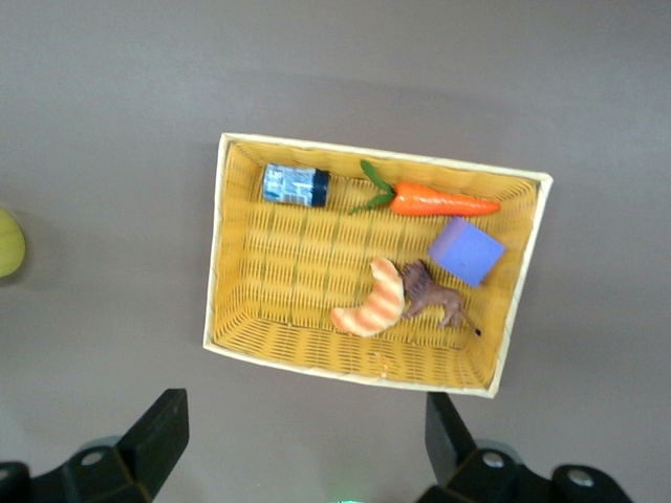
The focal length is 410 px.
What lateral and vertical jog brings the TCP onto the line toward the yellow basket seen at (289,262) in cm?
left 5.2, up 0.0
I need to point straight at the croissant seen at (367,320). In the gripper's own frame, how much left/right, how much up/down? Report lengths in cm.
right 5.3, down 7.2
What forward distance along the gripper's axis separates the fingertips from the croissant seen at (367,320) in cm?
36.8
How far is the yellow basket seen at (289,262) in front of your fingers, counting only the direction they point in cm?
40.2
